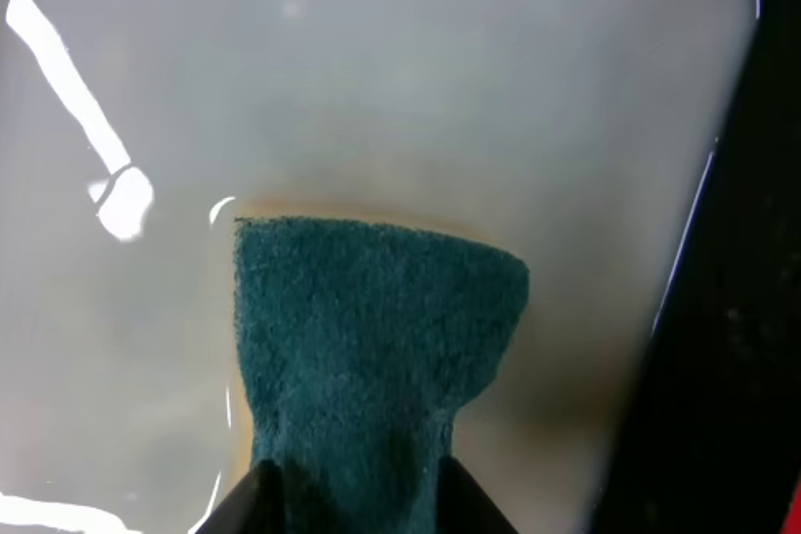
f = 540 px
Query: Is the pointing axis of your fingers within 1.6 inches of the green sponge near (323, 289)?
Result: yes
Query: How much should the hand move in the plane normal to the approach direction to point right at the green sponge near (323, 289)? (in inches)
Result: Shift 0.2 inches to the left and 1.1 inches up.
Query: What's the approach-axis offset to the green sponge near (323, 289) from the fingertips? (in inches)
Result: It's 1.0 inches.
